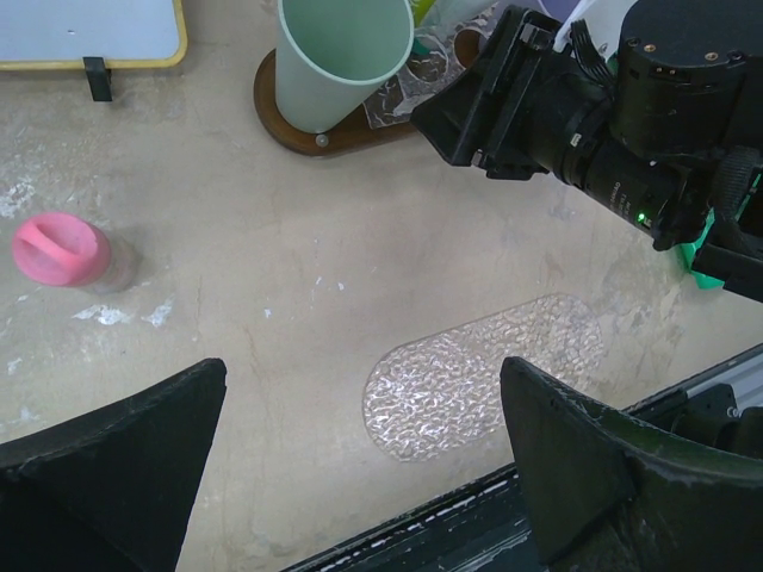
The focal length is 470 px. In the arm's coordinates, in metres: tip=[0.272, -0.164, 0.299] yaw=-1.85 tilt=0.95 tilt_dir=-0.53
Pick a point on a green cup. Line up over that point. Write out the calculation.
Green cup: pixel (340, 47)
Going straight down, the gripper lands at: (270, 342)
Offset right in the picture ≈ 0.042 m
Offset up in the picture ≈ 0.236 m
Picture right, in the arm's axes = (cos(yaw), sin(yaw)) = (cos(-1.85), sin(-1.85)) = (-0.276, -0.961)
Picture up, in the arm's axes = (-sin(yaw), cos(yaw)) = (0.961, -0.276)
Move = offset right × picture right + offset up × picture up = 0.042 × (-0.276, -0.961) + 0.236 × (0.961, -0.276) = (0.215, -0.105) m
Target = tip + move = (0.272, -0.164) + (0.215, -0.105) = (0.487, -0.269) m
Distance to move = √(0.215² + (-0.105)²) = 0.239 m
Lined up to begin with (within 0.02 m)? 0.239 ≥ 0.02, so no
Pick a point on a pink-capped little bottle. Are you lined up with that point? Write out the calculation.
Pink-capped little bottle: pixel (60, 249)
Going straight down, the gripper lands at: (270, 342)
Offset right in the picture ≈ -0.126 m
Offset up in the picture ≈ 0.054 m
Picture right, in the arm's axes = (cos(yaw), sin(yaw)) = (cos(-1.85), sin(-1.85)) = (-0.276, -0.961)
Picture up, in the arm's axes = (-sin(yaw), cos(yaw)) = (0.961, -0.276)
Move = offset right × picture right + offset up × picture up = -0.126 × (-0.276, -0.961) + 0.054 × (0.961, -0.276) = (0.087, 0.106) m
Target = tip + move = (0.272, -0.164) + (0.087, 0.106) = (0.359, -0.058) m
Distance to move = √(0.087² + 0.106²) = 0.137 m
Lined up (within 0.02 m)? 0.137 ≥ 0.02, so no
